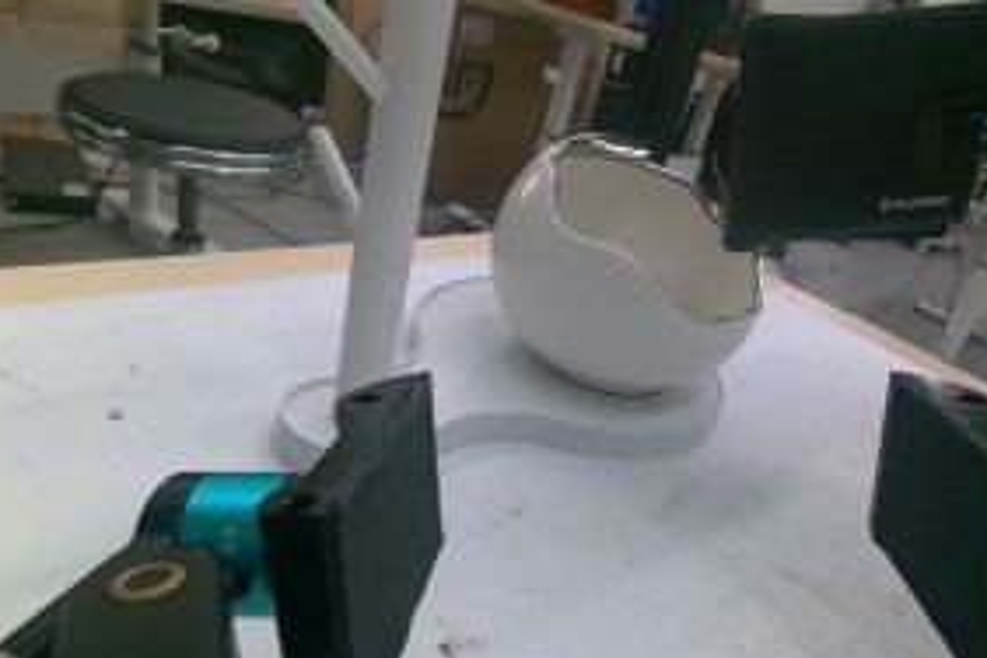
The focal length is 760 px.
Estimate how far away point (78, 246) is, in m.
1.733
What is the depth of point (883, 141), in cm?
31.1
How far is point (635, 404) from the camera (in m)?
0.370
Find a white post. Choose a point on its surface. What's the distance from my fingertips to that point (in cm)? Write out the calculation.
Where the fingertips would meet: pixel (656, 470), depth ≈ 11.4 cm
White post: pixel (376, 232), depth ≈ 25.5 cm
Forward = object depth - fingertip depth = 25.5 - 11.4 = 14.1 cm
Right of the fingertips ≈ -8.2 cm
Down from the fingertips ≈ -7.0 cm
Total distance = sqrt(forward^2 + right^2 + down^2) = sqrt(14.1^2 + (-8.2)^2 + (-7.0)^2) = 17.7 cm
